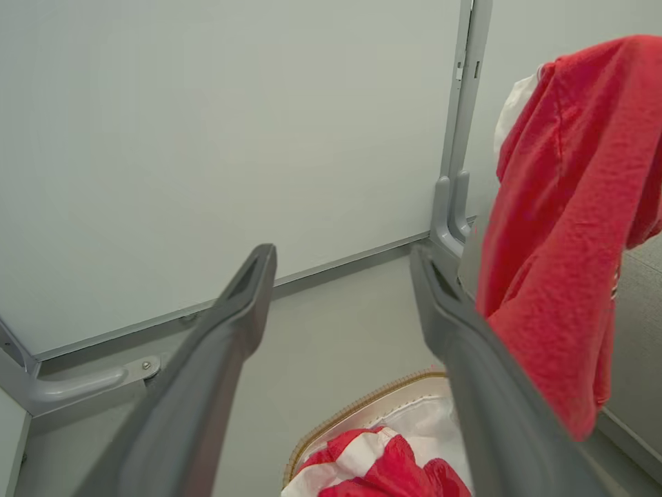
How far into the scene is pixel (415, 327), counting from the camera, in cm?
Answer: Approximately 75.0 cm
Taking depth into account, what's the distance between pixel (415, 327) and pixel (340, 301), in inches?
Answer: Approximately 7.3 in
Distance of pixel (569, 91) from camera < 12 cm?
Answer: No
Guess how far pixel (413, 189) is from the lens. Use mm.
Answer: Approximately 822 mm
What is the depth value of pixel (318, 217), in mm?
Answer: Approximately 745 mm
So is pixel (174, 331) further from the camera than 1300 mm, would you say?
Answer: No
